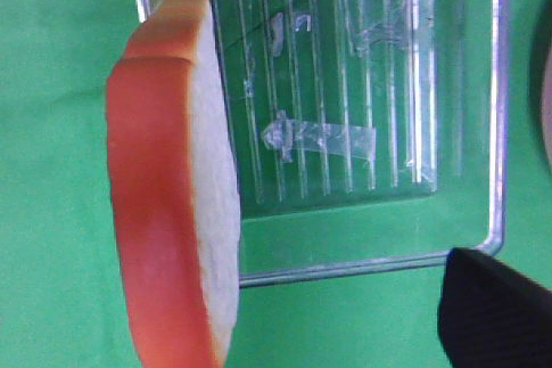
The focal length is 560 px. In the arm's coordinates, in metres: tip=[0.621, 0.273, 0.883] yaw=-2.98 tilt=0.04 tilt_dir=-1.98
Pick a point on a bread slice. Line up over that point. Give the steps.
Bread slice: pixel (171, 169)
Spot straight below the gripper: (213, 247)
Gap right in the picture ≈ -0.010 m
Gap up in the picture ≈ 0.022 m
Picture right, in the arm's axes = (cos(yaw), sin(yaw)) = (cos(-2.98), sin(-2.98)) = (-0.987, -0.161)
Picture up, in the arm's axes = (-sin(yaw), cos(yaw)) = (0.161, -0.987)
Move = gap right · picture right + gap up · picture up = -0.010 · (-0.987, -0.161) + 0.022 · (0.161, -0.987) = (0.013, -0.020) m
New position = tip + move = (0.621, 0.273) + (0.013, -0.020) = (0.634, 0.253) m
Length of the move = √(0.013² + (-0.020)²) = 0.024 m
Lined up already (within 0.02 m)? 0.024 ≥ 0.02, so no
